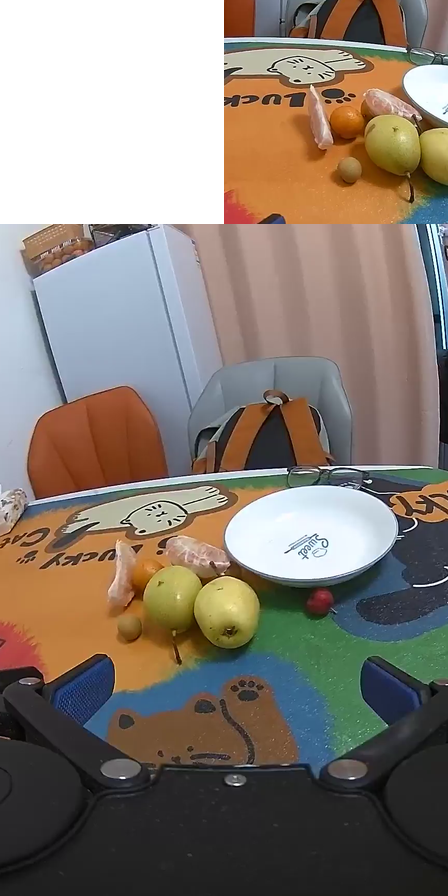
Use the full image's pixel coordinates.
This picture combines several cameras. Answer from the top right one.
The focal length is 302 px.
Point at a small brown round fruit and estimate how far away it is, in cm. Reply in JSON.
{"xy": [349, 169], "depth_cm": 32.4}
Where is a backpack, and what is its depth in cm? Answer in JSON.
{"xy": [351, 17], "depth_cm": 84.6}
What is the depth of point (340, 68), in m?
0.55
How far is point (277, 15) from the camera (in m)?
1.11
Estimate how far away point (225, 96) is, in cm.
42.4
